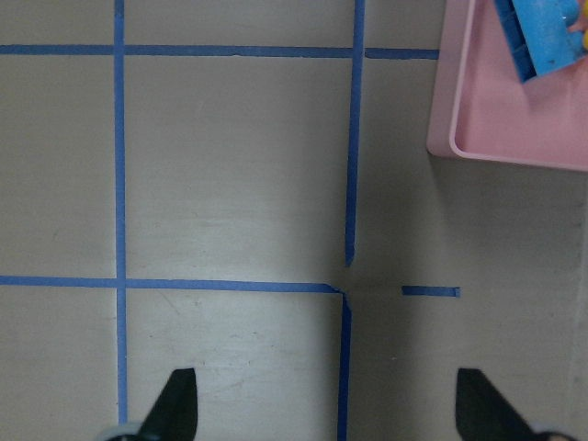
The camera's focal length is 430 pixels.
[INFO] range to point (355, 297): 0.45 meters
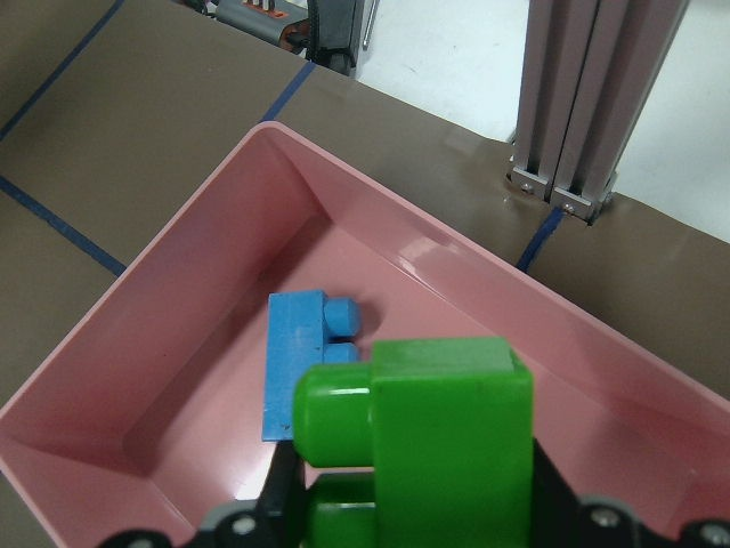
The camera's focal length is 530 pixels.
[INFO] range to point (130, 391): 0.36 meters
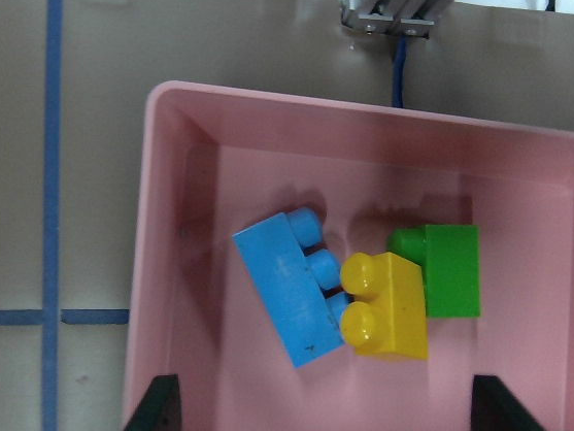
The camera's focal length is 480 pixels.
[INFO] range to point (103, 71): 0.34 meters
